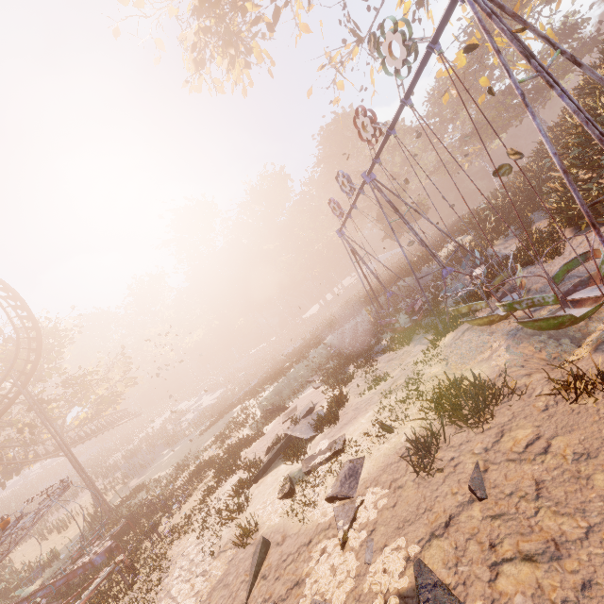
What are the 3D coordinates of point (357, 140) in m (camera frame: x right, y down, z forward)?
(9.21, -27.00, 50.38)

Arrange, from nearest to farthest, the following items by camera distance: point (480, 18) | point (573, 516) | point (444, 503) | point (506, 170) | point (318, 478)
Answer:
point (573, 516) < point (444, 503) < point (480, 18) < point (506, 170) < point (318, 478)

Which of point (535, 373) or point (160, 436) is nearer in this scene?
point (535, 373)

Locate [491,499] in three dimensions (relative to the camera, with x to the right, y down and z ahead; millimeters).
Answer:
(2487, 2598, 3969)

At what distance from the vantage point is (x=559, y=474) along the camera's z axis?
366 centimetres

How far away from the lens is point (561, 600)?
268 centimetres

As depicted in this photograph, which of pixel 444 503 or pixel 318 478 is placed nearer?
pixel 444 503

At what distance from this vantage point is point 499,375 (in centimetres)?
624

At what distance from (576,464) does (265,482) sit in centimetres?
867

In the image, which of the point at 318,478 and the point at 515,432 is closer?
the point at 515,432

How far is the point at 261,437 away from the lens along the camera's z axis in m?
15.6

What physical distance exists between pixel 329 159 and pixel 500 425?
55849mm

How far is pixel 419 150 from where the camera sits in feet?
169

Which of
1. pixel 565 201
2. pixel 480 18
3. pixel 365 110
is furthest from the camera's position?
pixel 565 201

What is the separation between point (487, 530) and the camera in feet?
12.0

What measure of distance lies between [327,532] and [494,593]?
322 cm

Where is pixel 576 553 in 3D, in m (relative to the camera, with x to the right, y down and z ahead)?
(2.63, 2.41, 2.90)

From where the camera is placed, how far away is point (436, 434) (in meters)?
5.62

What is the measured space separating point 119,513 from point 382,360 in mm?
18848

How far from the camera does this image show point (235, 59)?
19.5 m

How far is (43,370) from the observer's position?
96.9ft

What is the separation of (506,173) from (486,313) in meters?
4.24

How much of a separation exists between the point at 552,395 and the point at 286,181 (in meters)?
74.2
